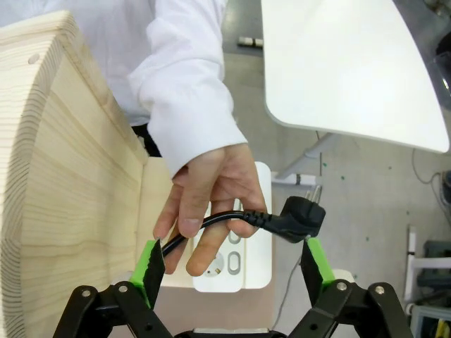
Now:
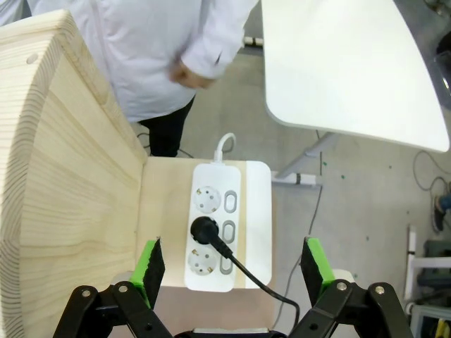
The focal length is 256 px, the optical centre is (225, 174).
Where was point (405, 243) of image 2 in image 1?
[405, 243]
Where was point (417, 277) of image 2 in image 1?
[417, 277]
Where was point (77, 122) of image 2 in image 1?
[78, 123]
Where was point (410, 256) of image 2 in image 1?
[410, 257]
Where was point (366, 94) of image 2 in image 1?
[365, 95]
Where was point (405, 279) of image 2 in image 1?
[405, 279]
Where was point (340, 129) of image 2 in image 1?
[339, 130]
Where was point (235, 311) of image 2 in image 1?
[235, 311]
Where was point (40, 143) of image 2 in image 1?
[41, 143]
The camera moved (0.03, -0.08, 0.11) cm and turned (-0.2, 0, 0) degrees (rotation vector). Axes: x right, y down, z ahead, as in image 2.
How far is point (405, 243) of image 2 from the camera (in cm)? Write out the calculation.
In image 1: (405, 243)
Lens distortion: too large to triangulate
Estimated depth ≈ 138.6 cm
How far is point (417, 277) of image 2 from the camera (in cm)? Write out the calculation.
In image 1: (417, 277)
Lens distortion: too large to triangulate
Estimated depth ≈ 131.7 cm
